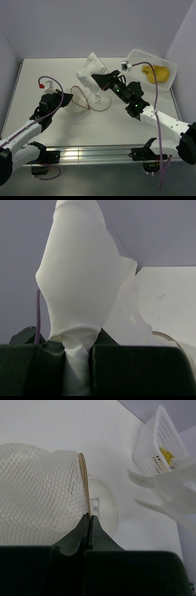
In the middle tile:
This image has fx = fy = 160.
From where this photo was taken, how far away is the white cloth located at (76,269)? Answer in a sentence.
Relative to the camera, the white cloth located at (76,269) sits at a depth of 8.7 cm.

From where this photo was taken, how far away is the point at (56,262)? Answer in a sentence.
Relative to the camera, the point at (56,262) sits at a depth of 8.5 cm.

From where this photo was taken, how far away is the point at (111,292)? Answer in a sentence.
Relative to the camera, the point at (111,292) sits at a depth of 10.3 cm.

From where this photo was taken, how far away is the point at (23,295)? Answer in a sentence.
Relative to the camera, the point at (23,295) sits at a depth of 66.0 cm.

From where this photo was taken, how far away is the point at (145,239)? Answer in a sentence.
Relative to the camera, the point at (145,239) sits at a depth of 71.9 cm.

From where this photo was taken, how far away is the point at (40,276)? Answer in a sentence.
Relative to the camera, the point at (40,276) sits at a depth of 8.5 cm.

depth from camera for the point at (17,294)
Answer in a sentence.
The point at (17,294) is at a depth of 64.7 cm.

Give me the range from the camera to the point at (188,264). Answer in a sentence.
The point at (188,264) lies at roughly 65.5 cm from the camera.

